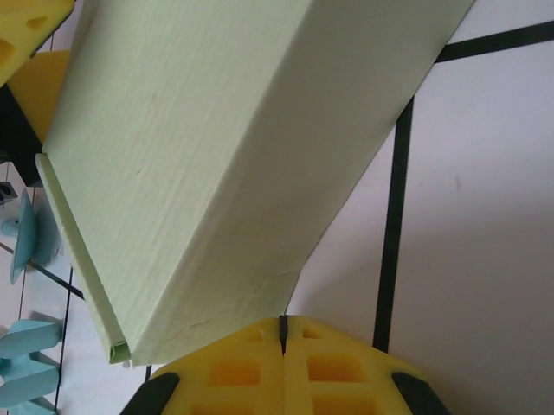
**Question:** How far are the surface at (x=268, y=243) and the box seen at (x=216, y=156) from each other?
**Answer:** Approx. 0.027 m.

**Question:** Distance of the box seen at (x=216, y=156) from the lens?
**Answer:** Approx. 0.066 m.

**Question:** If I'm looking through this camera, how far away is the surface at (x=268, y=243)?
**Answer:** Approx. 0.082 m.

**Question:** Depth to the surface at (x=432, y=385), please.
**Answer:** Approx. 0.074 m.

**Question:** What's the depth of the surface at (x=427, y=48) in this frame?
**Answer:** Approx. 0.074 m.

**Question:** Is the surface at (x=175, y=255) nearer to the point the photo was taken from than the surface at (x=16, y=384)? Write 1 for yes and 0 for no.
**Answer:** 1

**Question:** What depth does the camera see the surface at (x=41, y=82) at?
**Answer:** Approx. 0.155 m.

